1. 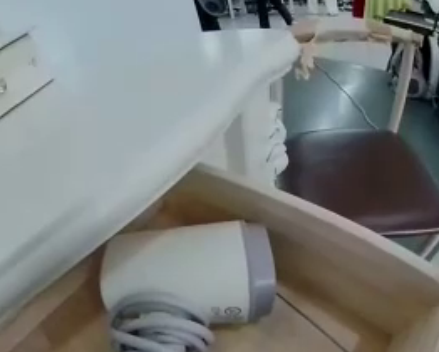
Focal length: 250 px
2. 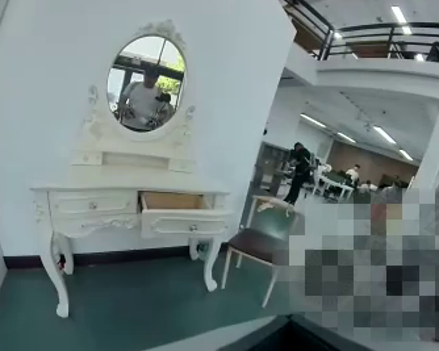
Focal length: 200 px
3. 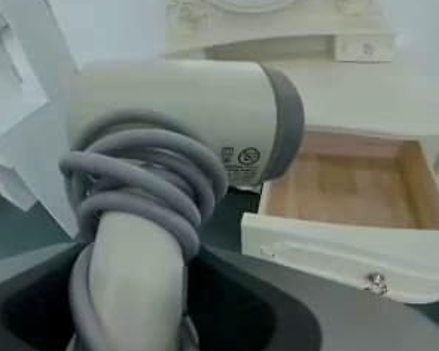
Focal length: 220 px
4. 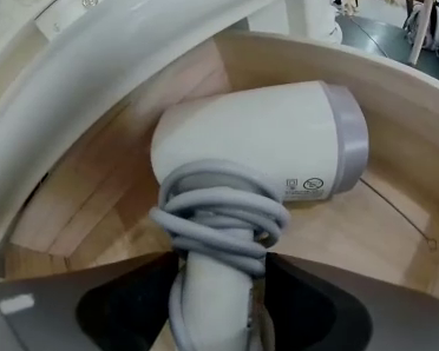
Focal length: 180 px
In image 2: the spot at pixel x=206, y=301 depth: 1212 millimetres
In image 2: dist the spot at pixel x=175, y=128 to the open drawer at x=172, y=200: 521 millimetres
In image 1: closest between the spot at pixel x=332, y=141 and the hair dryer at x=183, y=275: The hair dryer at x=183, y=275
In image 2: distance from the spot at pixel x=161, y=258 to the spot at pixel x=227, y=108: 1289 millimetres
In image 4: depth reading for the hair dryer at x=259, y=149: 85 millimetres
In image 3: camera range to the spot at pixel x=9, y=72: 1066 millimetres
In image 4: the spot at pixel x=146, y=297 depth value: 62 millimetres
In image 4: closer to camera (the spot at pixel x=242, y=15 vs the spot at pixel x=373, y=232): The spot at pixel x=242, y=15
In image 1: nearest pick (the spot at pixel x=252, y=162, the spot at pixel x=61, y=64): The spot at pixel x=252, y=162
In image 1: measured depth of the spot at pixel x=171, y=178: 152 millimetres
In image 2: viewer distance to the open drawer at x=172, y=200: 1112 millimetres
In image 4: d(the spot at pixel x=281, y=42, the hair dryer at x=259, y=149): 85 millimetres
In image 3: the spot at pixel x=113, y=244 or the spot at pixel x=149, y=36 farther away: The spot at pixel x=149, y=36
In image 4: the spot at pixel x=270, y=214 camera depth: 80 millimetres
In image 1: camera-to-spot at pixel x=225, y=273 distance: 155 millimetres
